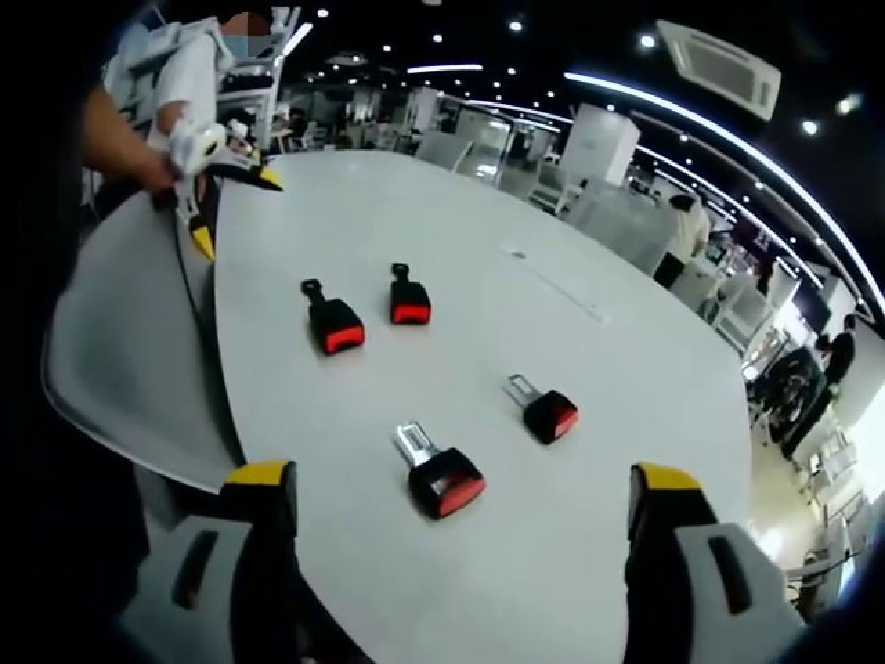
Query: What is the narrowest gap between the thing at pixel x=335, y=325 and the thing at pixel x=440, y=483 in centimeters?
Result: Around 10.5 cm.
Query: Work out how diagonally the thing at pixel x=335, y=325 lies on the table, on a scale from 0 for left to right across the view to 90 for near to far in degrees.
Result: Around 49°.
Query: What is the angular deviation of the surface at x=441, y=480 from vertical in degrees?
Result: Around 86°.
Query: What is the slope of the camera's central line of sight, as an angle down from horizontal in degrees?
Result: Around 39°.
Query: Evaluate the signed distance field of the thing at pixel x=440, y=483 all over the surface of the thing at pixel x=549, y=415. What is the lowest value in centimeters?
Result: Around 9.0 cm.
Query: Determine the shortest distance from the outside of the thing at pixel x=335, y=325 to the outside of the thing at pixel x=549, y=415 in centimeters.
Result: Around 17.1 cm.
